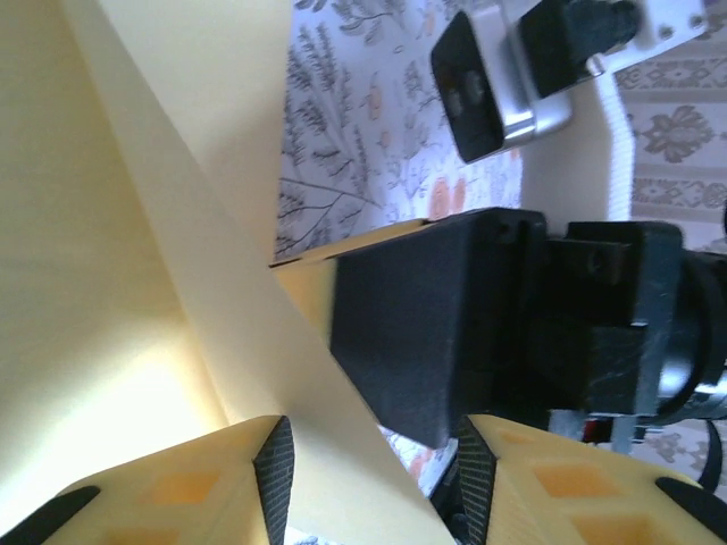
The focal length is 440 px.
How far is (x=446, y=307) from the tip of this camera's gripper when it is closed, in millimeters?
35

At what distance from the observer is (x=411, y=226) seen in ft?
0.461

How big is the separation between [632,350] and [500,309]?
1.26 inches

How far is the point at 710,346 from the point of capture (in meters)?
0.123

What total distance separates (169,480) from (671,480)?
7.4 cm

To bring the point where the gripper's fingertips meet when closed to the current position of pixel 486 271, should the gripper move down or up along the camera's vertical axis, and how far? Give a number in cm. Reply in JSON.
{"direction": "up", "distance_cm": 3.5}

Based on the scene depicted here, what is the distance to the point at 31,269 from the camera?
0.084m

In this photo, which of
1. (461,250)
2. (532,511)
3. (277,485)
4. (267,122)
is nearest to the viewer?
(532,511)

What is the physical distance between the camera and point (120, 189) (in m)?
0.097

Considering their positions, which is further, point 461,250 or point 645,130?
point 645,130

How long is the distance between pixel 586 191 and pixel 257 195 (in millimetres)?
97

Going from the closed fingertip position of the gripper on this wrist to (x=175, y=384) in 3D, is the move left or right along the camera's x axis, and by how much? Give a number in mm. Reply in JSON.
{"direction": "left", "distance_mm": 54}

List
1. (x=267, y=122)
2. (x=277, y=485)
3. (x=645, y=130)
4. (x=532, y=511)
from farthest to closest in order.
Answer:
(x=645, y=130)
(x=267, y=122)
(x=277, y=485)
(x=532, y=511)

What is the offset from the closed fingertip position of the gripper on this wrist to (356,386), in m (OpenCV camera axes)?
(-0.005, -0.006, 0.018)

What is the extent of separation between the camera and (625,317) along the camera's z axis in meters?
0.097

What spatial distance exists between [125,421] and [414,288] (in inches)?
3.06

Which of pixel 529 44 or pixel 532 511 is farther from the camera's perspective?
pixel 529 44

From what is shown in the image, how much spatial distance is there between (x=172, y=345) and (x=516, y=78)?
0.118m

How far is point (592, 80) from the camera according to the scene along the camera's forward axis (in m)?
0.117

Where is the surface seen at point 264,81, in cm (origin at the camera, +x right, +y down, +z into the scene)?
(-3.0, -5.6, 12.9)

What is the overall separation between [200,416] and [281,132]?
90 millimetres

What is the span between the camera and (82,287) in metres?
0.093

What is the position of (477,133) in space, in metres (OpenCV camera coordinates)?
(0.036, -0.045, 0.143)

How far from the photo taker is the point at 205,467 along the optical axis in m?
0.069

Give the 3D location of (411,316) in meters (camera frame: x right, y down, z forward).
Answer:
(0.011, 0.011, 0.110)

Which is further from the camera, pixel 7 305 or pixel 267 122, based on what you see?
pixel 267 122

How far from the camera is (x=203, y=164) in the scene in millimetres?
115
